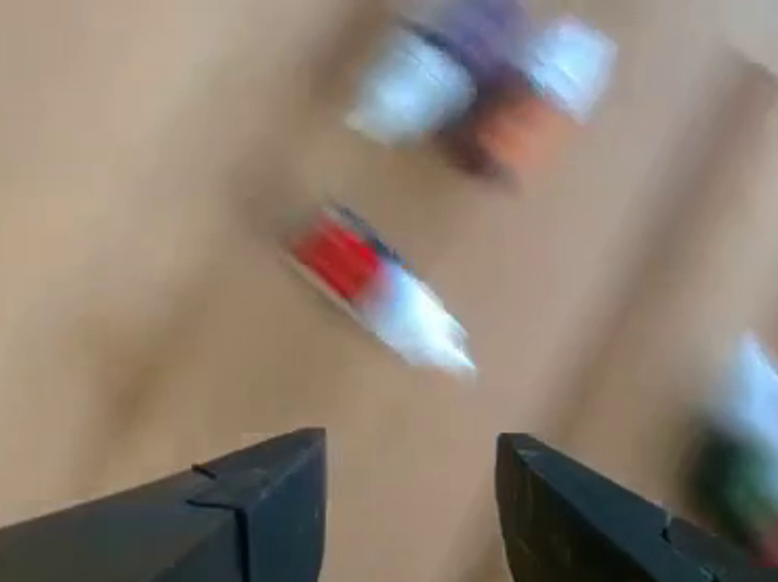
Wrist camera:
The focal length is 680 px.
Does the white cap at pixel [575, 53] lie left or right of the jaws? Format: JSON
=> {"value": "right"}
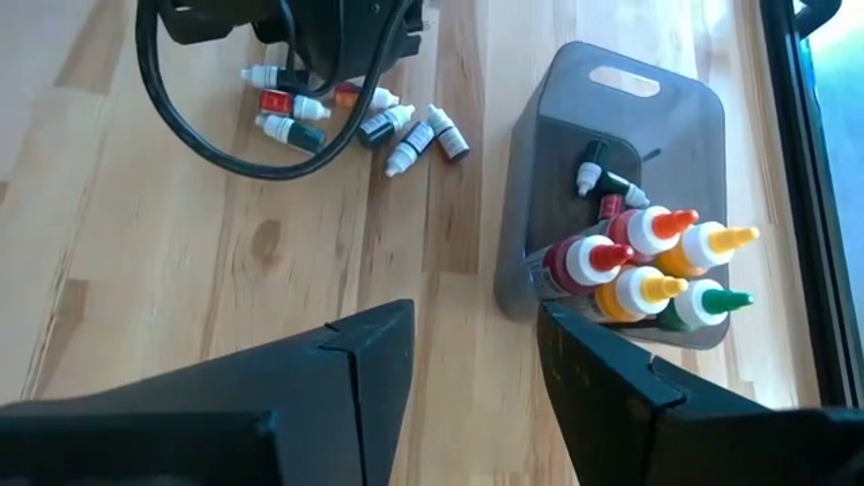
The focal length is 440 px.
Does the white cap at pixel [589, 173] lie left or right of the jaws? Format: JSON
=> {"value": "right"}
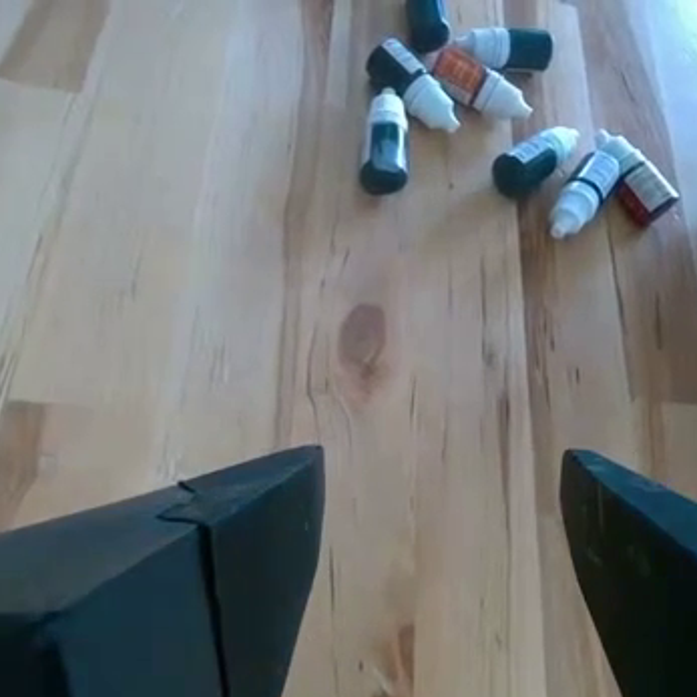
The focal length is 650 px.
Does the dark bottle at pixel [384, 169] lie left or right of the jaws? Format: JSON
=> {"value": "left"}
